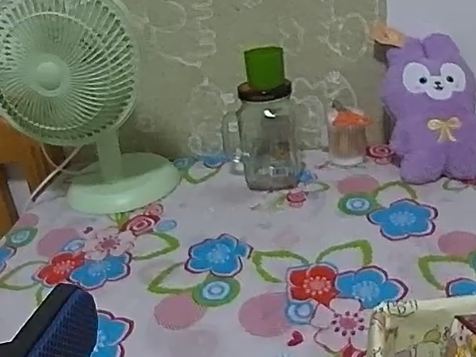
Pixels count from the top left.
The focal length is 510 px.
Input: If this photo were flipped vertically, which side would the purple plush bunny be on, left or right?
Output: right
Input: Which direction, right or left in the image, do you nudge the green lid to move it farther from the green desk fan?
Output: right
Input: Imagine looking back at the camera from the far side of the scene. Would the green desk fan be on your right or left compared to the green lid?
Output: right
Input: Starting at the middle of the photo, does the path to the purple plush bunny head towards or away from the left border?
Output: away from
